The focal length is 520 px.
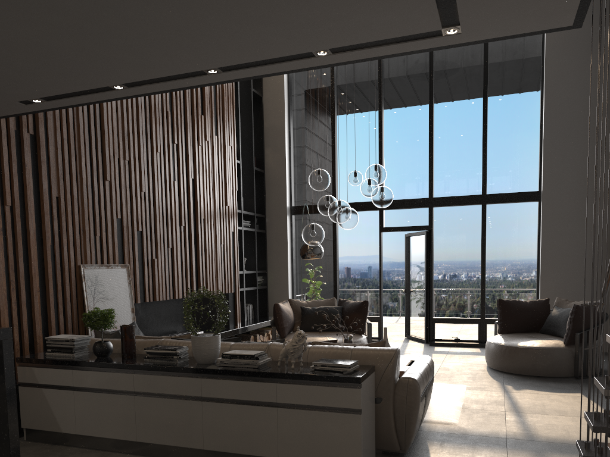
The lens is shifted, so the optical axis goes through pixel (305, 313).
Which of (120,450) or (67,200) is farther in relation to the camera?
(67,200)

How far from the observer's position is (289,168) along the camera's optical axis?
380 inches

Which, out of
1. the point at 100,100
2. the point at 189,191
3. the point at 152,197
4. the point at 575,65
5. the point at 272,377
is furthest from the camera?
the point at 575,65

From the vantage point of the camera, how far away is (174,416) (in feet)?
12.3

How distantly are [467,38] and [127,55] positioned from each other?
1.95 meters

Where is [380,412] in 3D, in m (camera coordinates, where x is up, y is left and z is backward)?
(-0.70, -0.53, -3.67)

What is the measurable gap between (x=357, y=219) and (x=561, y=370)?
308 cm

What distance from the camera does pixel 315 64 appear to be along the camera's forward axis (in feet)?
10.6

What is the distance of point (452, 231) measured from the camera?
887cm

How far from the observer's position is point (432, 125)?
8724 mm

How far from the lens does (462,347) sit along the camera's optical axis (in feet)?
28.6

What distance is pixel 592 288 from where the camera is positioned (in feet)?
8.48

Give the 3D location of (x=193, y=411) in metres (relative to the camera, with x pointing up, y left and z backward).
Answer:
(-0.70, 0.79, -3.70)

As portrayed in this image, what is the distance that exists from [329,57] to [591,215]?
20.8ft

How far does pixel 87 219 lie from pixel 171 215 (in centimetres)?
150

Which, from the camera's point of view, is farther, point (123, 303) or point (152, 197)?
point (152, 197)

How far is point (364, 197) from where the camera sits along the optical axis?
934 centimetres

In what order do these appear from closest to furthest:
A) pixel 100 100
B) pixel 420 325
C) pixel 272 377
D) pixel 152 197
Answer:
pixel 272 377 → pixel 100 100 → pixel 152 197 → pixel 420 325

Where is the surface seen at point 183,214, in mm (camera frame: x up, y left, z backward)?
(1302, 1604, -6864)

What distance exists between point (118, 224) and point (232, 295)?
277 cm

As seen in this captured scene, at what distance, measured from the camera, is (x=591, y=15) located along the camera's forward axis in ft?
25.1

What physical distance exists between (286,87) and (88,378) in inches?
288

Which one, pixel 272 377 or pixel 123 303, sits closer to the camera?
pixel 272 377
